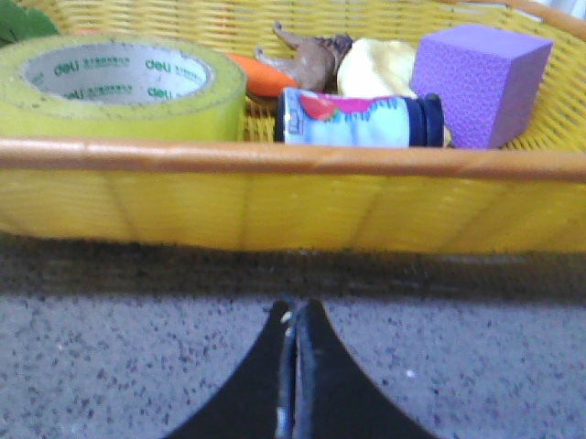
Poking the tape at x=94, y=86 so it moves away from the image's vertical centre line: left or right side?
right
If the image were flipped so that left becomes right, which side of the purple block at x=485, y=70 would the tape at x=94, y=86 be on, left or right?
right
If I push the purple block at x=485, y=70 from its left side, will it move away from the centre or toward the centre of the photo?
away from the centre
